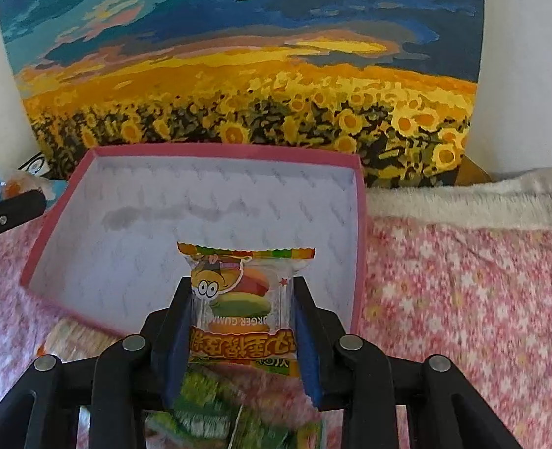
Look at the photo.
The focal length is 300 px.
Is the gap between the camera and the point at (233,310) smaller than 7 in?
yes

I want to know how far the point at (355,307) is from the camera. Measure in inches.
Somewhere near 7.3 in.

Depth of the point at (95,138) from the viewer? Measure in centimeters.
28.2 cm, roughly.

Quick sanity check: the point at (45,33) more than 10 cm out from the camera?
yes

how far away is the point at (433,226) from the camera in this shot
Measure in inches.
Depth: 8.9 in.

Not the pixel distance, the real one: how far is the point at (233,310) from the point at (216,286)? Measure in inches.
About 0.4 in.

